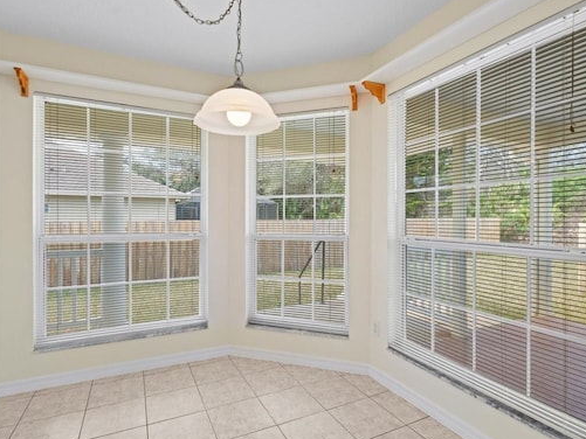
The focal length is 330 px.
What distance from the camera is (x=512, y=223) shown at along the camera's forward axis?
1.86 meters

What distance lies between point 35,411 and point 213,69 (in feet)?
9.96

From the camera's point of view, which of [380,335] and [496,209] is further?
[380,335]

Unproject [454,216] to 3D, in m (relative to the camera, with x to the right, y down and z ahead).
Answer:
(1.08, -0.02, 2.21)

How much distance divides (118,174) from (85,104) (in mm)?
627

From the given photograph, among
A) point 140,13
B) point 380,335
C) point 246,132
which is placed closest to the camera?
point 246,132

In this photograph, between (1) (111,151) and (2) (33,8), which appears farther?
(1) (111,151)

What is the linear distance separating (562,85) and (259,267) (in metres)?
2.60

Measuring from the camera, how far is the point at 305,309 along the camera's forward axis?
312cm

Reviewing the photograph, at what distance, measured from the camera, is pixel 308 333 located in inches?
120

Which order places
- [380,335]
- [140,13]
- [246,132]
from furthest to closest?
[380,335]
[140,13]
[246,132]

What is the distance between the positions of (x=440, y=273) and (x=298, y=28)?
204cm

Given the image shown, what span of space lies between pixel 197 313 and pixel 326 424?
164 centimetres

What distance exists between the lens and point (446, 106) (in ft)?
7.38

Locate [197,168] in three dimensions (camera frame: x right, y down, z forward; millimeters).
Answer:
(-937, -497, 3218)

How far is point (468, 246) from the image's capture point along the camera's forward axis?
6.90 ft

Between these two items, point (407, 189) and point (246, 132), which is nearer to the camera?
point (246, 132)

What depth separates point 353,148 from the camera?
2.90 m

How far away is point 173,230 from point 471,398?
2678 millimetres

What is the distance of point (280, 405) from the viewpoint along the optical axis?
2.40 metres

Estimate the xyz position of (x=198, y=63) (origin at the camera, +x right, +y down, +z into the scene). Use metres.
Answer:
(-0.85, -1.40, 2.94)

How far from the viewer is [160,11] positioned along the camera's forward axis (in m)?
2.19

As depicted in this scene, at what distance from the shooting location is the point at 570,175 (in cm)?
160
